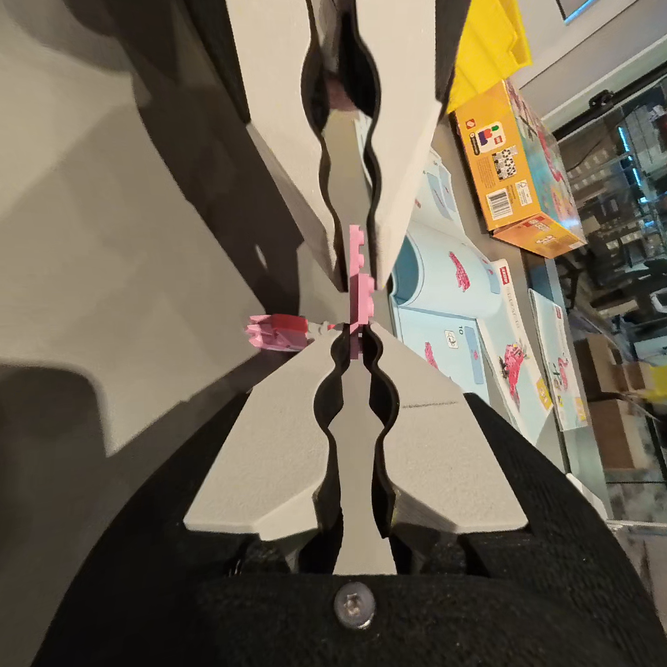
The real-world distance between the surface at column 430, row 331 and the surface at column 505, row 208 is approximately 22.5 cm.
The distance between the lens and the surface at column 437, row 269 is 25.6 cm.
From the lens, the surface at column 397, row 82 is about 12.0 cm away.
